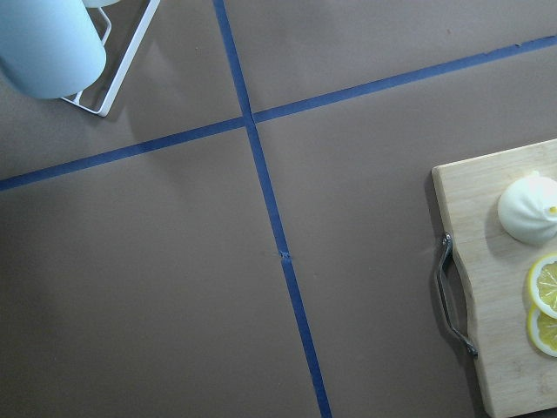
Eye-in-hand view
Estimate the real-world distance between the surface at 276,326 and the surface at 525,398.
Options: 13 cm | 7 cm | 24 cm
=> 24 cm
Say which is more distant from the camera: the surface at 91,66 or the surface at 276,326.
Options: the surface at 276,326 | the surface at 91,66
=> the surface at 276,326
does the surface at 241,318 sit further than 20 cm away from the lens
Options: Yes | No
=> Yes
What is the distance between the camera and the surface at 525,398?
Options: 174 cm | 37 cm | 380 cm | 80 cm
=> 37 cm
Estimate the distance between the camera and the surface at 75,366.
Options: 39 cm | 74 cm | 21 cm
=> 39 cm
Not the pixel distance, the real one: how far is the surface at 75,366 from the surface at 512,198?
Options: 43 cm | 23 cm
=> 43 cm
